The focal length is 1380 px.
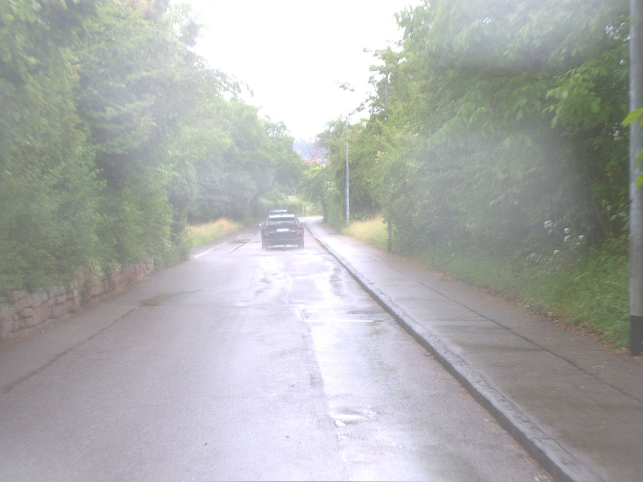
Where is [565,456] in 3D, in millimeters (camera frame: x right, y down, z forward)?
(1461, 1281, 8264)

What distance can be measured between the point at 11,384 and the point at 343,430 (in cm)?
420

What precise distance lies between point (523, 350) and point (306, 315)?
818 cm

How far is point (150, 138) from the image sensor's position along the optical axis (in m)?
23.0

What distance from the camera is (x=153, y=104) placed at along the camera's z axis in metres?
23.7

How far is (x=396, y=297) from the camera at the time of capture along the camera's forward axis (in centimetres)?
2395

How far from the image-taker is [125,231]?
24.2m

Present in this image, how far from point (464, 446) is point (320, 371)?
4455 millimetres

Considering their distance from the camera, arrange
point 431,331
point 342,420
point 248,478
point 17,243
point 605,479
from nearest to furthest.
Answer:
point 605,479 < point 248,478 < point 342,420 < point 17,243 < point 431,331

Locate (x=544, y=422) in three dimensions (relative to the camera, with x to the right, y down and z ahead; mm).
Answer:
(1532, 1238, 9477)

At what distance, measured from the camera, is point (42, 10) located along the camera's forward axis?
11589 millimetres

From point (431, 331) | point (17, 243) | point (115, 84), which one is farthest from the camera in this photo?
point (115, 84)

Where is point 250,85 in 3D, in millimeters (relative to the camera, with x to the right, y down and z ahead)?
(-1273, -2753, 24502)

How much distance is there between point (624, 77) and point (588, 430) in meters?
7.88

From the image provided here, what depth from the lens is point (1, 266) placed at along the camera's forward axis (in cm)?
1461

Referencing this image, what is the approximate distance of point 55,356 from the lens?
15639mm

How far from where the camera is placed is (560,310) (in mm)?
17670

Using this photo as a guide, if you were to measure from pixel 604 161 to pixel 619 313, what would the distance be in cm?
453

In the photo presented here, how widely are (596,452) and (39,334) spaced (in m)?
10.3

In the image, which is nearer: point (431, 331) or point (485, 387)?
point (485, 387)

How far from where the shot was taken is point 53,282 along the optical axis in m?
17.6

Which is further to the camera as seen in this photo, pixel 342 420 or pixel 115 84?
pixel 115 84

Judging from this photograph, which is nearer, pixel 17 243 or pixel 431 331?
pixel 17 243
